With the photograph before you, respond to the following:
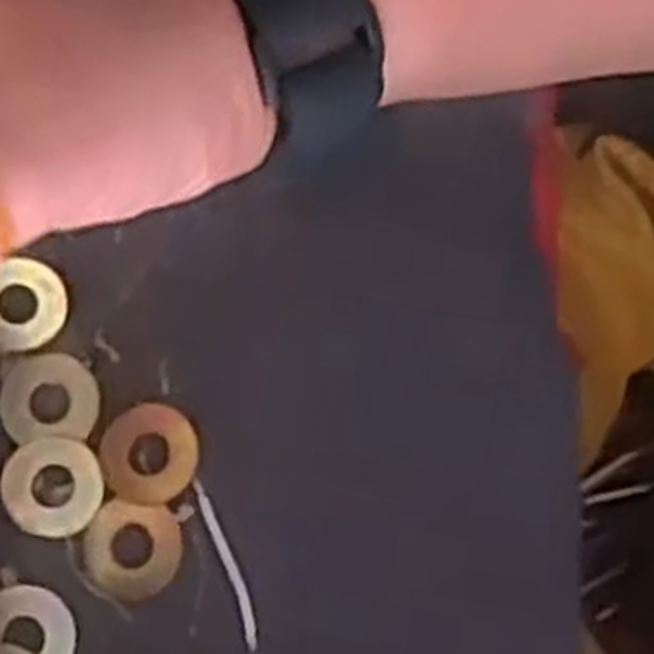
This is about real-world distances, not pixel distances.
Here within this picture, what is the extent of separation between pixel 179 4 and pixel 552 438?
0.538ft

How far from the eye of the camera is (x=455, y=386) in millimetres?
345

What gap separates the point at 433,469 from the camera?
34.3 centimetres

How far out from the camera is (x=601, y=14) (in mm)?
278

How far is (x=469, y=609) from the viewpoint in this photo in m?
0.34

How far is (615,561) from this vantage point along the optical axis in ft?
2.03

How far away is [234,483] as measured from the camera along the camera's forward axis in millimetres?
335

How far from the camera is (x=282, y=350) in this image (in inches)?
13.41

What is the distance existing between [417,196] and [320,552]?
0.297ft

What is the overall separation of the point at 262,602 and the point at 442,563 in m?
0.04

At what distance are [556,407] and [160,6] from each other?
0.541ft

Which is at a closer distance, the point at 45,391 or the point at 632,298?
the point at 45,391

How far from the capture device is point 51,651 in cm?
33.2

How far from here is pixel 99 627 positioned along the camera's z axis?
1.092ft

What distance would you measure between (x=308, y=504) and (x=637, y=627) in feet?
1.04

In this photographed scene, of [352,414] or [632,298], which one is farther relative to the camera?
[632,298]

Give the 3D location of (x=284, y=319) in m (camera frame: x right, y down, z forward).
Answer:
(-0.011, -0.002, 0.341)

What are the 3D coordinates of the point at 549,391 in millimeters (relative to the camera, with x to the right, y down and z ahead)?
(56, 16, 349)

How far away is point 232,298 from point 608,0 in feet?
0.39

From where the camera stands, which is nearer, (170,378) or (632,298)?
(170,378)

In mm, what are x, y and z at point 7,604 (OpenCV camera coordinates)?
(-77, 66, 333)
